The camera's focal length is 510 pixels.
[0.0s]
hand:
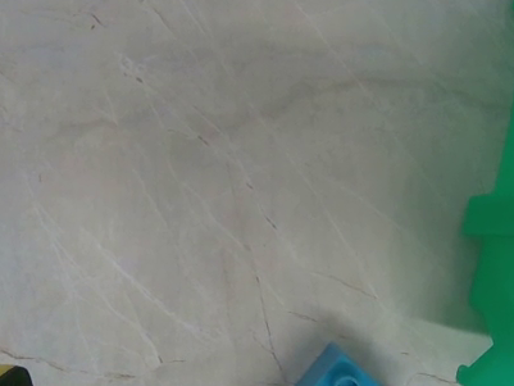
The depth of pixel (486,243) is 18.1 cm.
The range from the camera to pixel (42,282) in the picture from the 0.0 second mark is 17.9 cm.
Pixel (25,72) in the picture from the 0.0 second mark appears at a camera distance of 18.6 cm.
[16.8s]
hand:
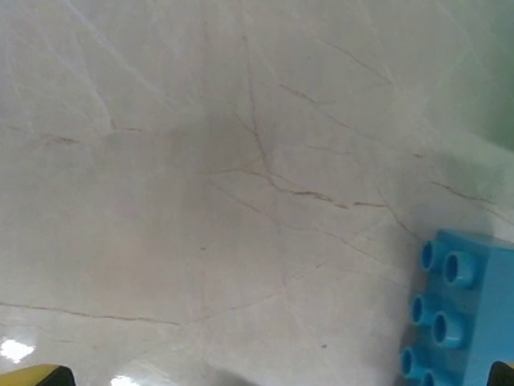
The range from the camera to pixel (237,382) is 15.1 cm.
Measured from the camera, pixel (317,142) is 14.6 cm away.
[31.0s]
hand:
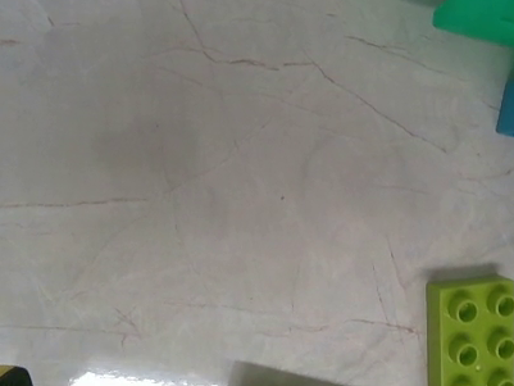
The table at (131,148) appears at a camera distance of 16.0 cm.
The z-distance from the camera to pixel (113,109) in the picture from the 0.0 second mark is 18.6 cm.
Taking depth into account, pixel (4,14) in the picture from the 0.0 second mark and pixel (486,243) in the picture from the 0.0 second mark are 19.6 cm apart.
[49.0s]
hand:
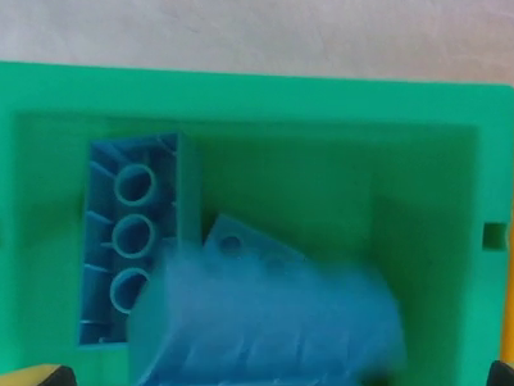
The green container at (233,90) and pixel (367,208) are 9.0 cm apart.
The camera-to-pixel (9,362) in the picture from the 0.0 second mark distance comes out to 17.6 cm.
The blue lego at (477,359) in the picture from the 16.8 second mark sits 12.4 cm from the camera.
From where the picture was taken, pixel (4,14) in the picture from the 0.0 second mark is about 18.8 cm away.
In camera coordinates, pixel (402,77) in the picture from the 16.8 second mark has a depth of 14.6 cm.
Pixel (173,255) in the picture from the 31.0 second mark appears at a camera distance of 16.5 cm.
